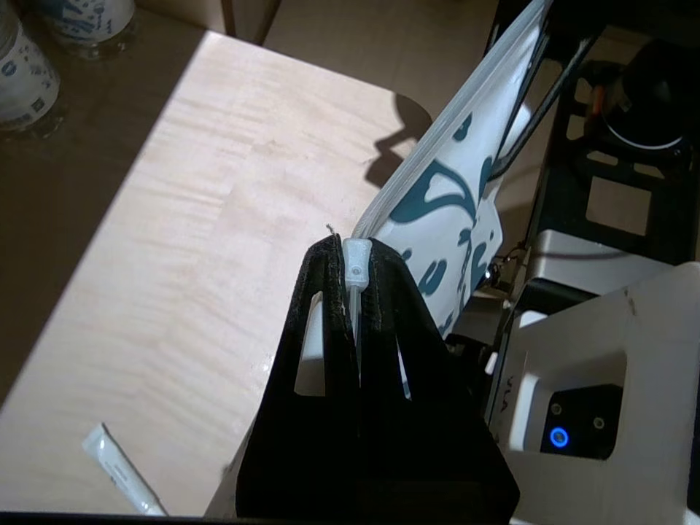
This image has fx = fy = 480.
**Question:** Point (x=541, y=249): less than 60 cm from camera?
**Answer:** Yes

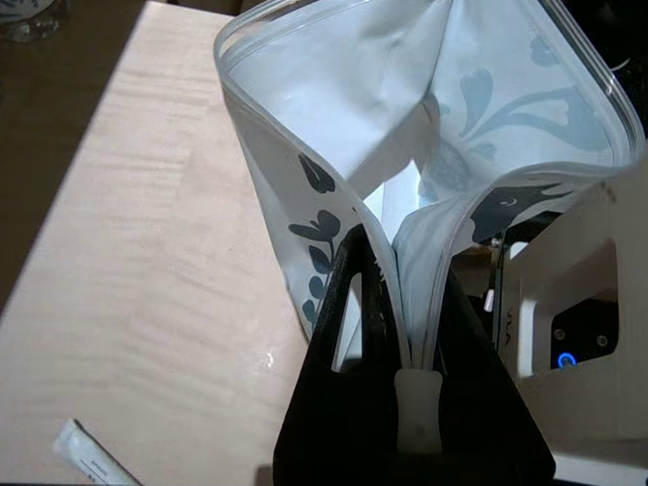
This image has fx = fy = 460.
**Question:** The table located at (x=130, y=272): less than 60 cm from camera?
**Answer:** Yes

